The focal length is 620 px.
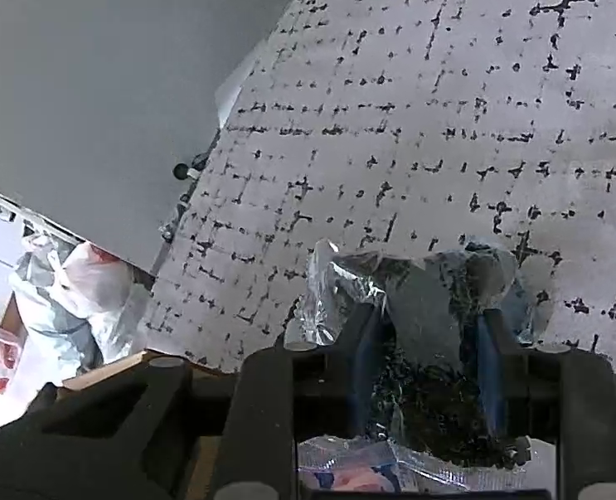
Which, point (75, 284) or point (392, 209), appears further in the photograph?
point (75, 284)

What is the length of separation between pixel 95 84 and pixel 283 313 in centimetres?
114.0

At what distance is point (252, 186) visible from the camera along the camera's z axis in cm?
50.1

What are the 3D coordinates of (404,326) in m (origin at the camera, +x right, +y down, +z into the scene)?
(0.021, 0.017, 0.138)

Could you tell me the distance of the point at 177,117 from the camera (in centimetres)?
149.2

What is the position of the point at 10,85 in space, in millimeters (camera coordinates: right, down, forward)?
(-684, -337, 1245)

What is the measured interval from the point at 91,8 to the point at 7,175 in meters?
0.425

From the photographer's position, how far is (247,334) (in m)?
0.437

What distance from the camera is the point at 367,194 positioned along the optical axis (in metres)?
0.395

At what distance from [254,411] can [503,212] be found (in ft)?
0.818

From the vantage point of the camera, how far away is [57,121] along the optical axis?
1.324 m

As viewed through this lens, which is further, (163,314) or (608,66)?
(163,314)

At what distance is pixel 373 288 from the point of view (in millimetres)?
149

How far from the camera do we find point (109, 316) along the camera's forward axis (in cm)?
148.9

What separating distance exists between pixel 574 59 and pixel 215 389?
28.7 centimetres

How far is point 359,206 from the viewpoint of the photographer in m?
0.398

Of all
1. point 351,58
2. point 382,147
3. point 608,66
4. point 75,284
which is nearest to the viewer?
point 608,66

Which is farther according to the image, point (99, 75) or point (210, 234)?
point (99, 75)

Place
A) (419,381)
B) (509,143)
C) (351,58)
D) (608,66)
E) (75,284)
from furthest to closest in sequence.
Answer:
1. (75,284)
2. (351,58)
3. (509,143)
4. (608,66)
5. (419,381)

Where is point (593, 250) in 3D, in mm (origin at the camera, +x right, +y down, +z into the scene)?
(126, 2, 256)

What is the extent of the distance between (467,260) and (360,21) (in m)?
0.370

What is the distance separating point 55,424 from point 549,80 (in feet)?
1.004

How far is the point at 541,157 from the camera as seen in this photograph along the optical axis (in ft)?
0.983
